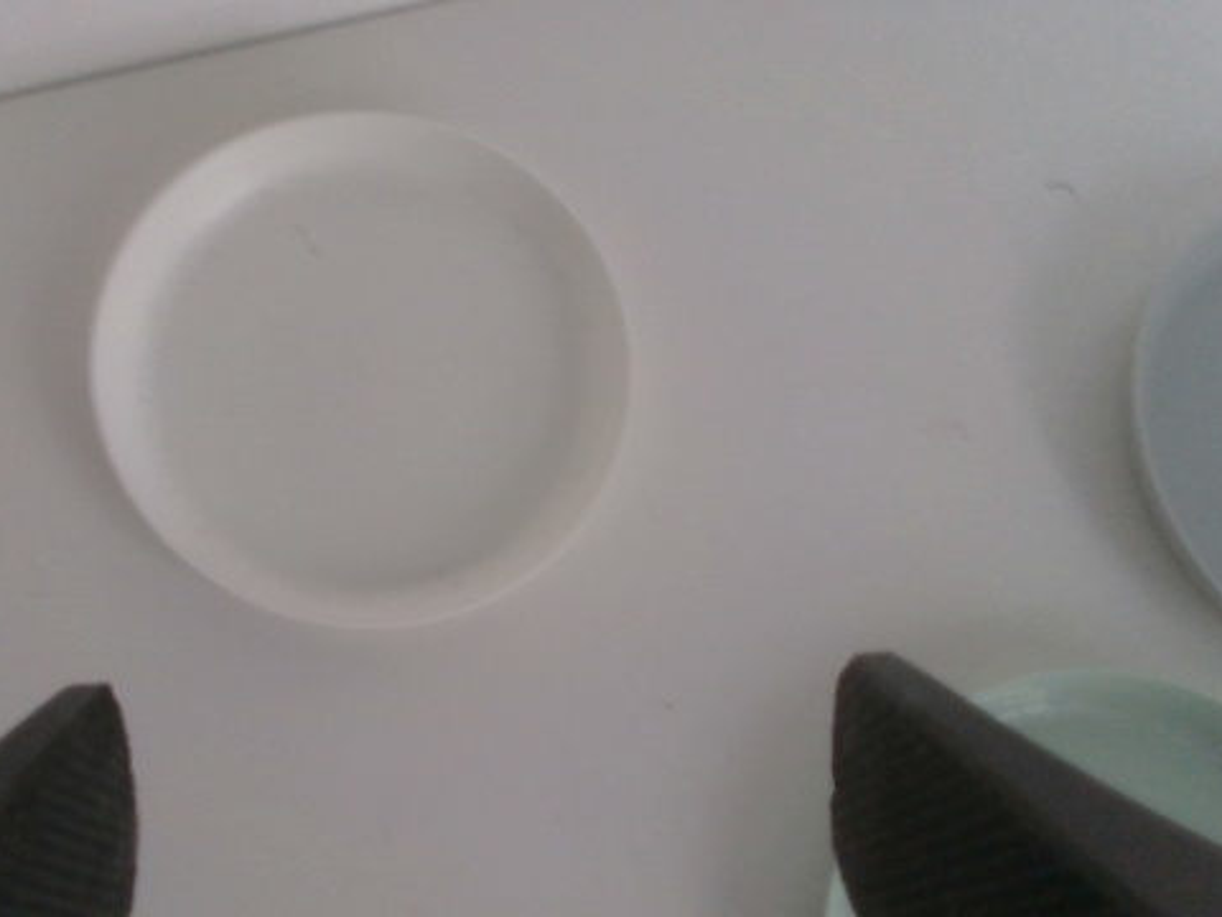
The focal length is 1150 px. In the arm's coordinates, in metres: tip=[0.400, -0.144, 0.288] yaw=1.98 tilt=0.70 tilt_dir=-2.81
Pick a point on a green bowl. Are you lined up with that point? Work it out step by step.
Green bowl: at (1146, 750)
Going straight down, the gripper lands at: (430, 829)
Error right in the picture ≈ 0.231 m
Error up in the picture ≈ 0.019 m
Picture right, in the arm's axes = (cos(yaw), sin(yaw)) = (cos(1.98), sin(1.98)) = (-0.398, 0.917)
Picture up, in the arm's axes = (-sin(yaw), cos(yaw)) = (-0.917, -0.398)
Move = error right · picture right + error up · picture up = 0.231 · (-0.398, 0.917) + 0.019 · (-0.917, -0.398) = (-0.109, 0.204) m
New position = tip + move = (0.400, -0.144) + (-0.109, 0.204) = (0.291, 0.060) m
Length of the move = √((-0.109)² + 0.204²) = 0.231 m
Lined up (within 0.02 m)? 0.231 ≥ 0.02, so no
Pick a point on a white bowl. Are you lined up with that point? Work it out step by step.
White bowl: at (362, 365)
Going straight down, the gripper lands at: (430, 829)
Error right in the picture ≈ -0.022 m
Error up in the picture ≈ 0.161 m
Picture right, in the arm's axes = (cos(yaw), sin(yaw)) = (cos(1.98), sin(1.98)) = (-0.398, 0.917)
Picture up, in the arm's axes = (-sin(yaw), cos(yaw)) = (-0.917, -0.398)
Move = error right · picture right + error up · picture up = -0.022 · (-0.398, 0.917) + 0.161 · (-0.917, -0.398) = (-0.139, -0.084) m
New position = tip + move = (0.400, -0.144) + (-0.139, -0.084) = (0.261, -0.228) m
Length of the move = √((-0.139)² + (-0.084)²) = 0.162 m
Lined up (within 0.02 m)? 0.162 ≥ 0.02, so no
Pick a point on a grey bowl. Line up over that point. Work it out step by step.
Grey bowl: at (1210, 419)
Going straight down, the gripper lands at: (430, 829)
Error right in the picture ≈ 0.284 m
Error up in the picture ≈ 0.135 m
Picture right, in the arm's axes = (cos(yaw), sin(yaw)) = (cos(1.98), sin(1.98)) = (-0.398, 0.917)
Picture up, in the arm's axes = (-sin(yaw), cos(yaw)) = (-0.917, -0.398)
Move = error right · picture right + error up · picture up = 0.284 · (-0.398, 0.917) + 0.135 · (-0.917, -0.398) = (-0.237, 0.207) m
New position = tip + move = (0.400, -0.144) + (-0.237, 0.207) = (0.163, 0.063) m
Length of the move = √((-0.237)² + 0.207²) = 0.315 m
Already lined up (within 0.02 m)? 0.315 ≥ 0.02, so no
